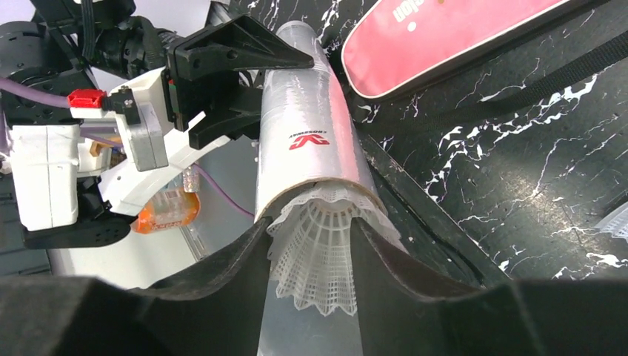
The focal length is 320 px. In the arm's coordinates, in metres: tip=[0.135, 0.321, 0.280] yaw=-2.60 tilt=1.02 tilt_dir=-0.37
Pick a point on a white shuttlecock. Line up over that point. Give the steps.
White shuttlecock: pixel (310, 250)
Going straight down, the gripper lands at: (329, 219)
Offset right in the picture: about -0.008 m
Offset up in the picture: about -0.016 m
Picture right, in the arm's axes = (cos(yaw), sin(yaw)) = (cos(-2.60), sin(-2.60)) = (-0.857, -0.516)
Picture up, in the arm's axes = (-sin(yaw), cos(yaw)) = (0.516, -0.857)
Move = offset right * picture right + offset up * picture up = -0.008 * (-0.857, -0.516) + (-0.016) * (0.516, -0.857) = (-0.001, 0.018) m
Goal = tip + move = (0.135, 0.321) + (-0.001, 0.018) = (0.134, 0.339) m
Length of the move = sqrt((-0.001)^2 + 0.018^2) = 0.018 m
Lined up before moving (within 0.02 m)? 0.018 < 0.02, so yes
